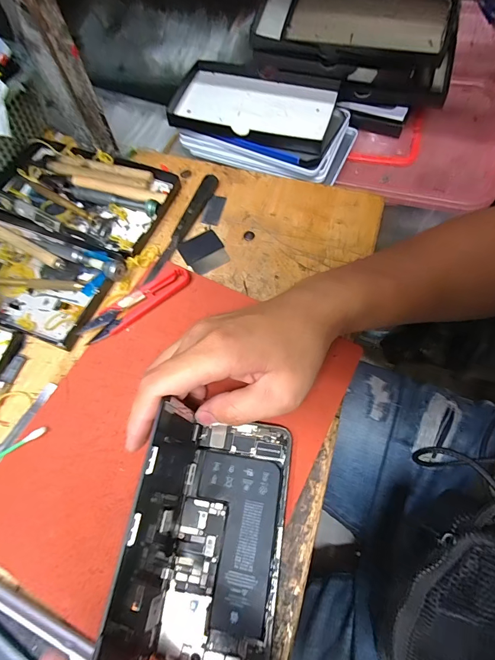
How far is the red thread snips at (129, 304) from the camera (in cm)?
30.6
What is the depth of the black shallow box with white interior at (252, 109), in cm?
41.1
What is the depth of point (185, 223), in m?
0.34
